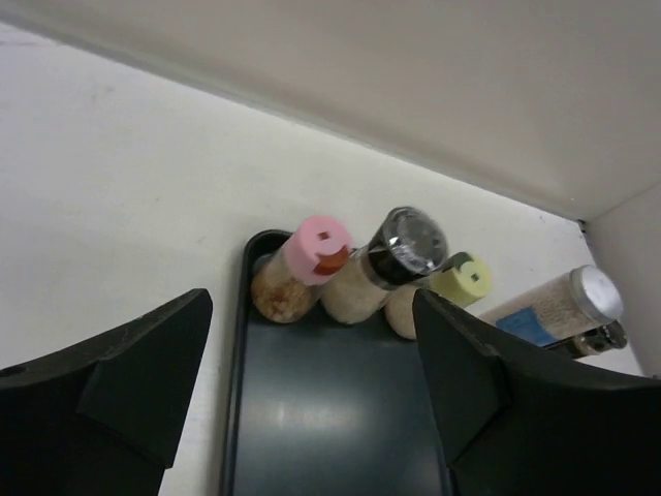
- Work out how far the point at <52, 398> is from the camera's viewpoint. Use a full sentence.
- The estimated depth of the point at <52, 398> from the camera is 6.4 cm.
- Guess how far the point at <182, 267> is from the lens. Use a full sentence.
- In this image, the depth of the point at <182, 267> is roughly 36.8 cm.
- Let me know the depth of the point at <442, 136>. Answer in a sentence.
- The distance from the camera to the point at <442, 136> comes out to 59.6 cm.
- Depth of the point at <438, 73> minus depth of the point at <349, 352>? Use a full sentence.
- The point at <438, 73> is more remote from the camera than the point at <349, 352> by 10.1 cm.
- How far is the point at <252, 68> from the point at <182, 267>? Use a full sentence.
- Taking depth into account, the point at <252, 68> and the point at <182, 267> are 27.9 cm apart.
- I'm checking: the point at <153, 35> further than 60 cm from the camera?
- no
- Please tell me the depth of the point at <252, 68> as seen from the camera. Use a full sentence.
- From the viewpoint of this photo, the point at <252, 68> is 50.0 cm away.
